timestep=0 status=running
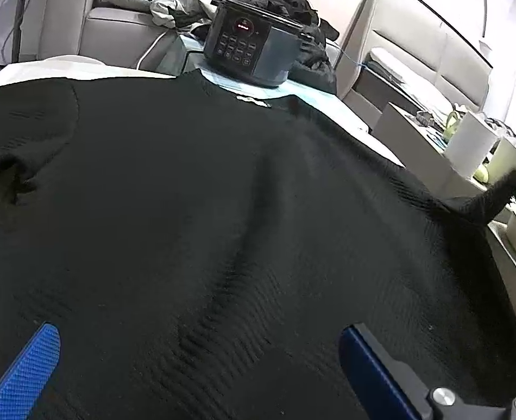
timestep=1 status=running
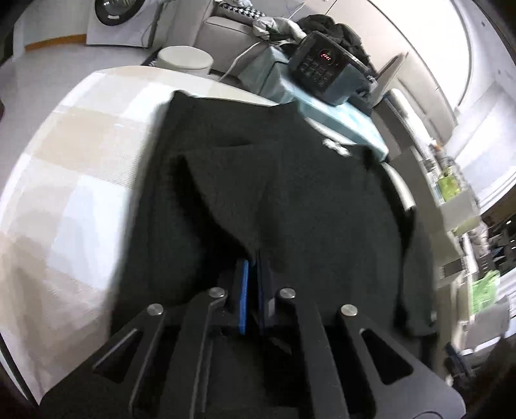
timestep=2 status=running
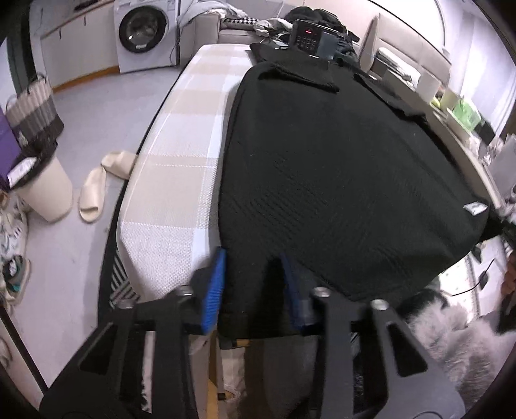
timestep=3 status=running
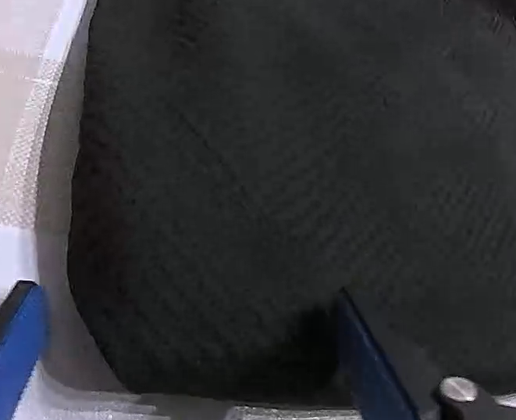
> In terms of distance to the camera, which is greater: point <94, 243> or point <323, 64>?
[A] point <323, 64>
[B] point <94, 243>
[A]
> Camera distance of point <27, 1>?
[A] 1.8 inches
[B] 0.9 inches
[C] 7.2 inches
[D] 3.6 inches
[C]
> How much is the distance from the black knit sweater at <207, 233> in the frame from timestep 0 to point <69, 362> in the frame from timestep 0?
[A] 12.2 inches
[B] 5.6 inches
[B]
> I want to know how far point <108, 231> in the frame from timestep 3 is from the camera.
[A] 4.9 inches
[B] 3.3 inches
[A]
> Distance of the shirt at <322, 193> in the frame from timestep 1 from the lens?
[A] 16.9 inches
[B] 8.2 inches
[B]
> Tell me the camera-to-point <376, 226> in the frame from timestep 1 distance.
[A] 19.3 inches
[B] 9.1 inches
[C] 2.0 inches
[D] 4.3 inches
[B]
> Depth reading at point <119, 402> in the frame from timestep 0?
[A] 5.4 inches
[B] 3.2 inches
[A]
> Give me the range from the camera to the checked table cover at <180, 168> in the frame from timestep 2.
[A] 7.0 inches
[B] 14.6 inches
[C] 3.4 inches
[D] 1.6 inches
[A]
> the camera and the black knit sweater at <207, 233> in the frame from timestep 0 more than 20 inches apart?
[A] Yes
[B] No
[B]
